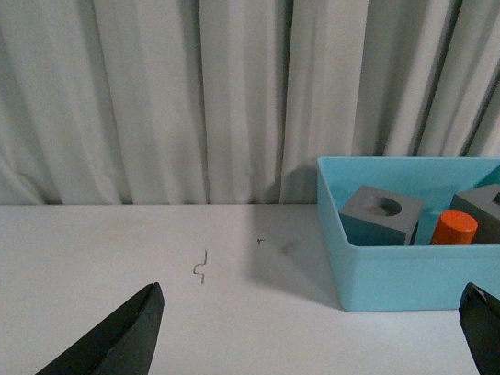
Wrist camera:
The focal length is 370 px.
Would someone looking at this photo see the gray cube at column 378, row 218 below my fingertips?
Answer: no
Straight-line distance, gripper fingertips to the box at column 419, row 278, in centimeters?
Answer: 34.6 cm
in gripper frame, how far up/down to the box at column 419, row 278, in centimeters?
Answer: 19.9 cm down
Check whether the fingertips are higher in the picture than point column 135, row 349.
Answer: yes
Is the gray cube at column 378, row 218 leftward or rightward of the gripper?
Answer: right
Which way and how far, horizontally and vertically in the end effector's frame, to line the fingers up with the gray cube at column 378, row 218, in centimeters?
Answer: 12.6 cm right / 16.8 cm down
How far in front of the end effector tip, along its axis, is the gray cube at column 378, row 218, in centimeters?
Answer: 31.4 cm
